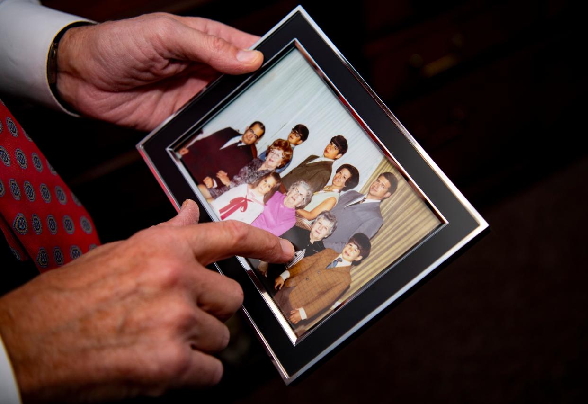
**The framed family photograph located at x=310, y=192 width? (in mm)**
Roughly 195 millimeters.

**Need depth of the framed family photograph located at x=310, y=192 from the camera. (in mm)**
Roughly 375 millimeters.

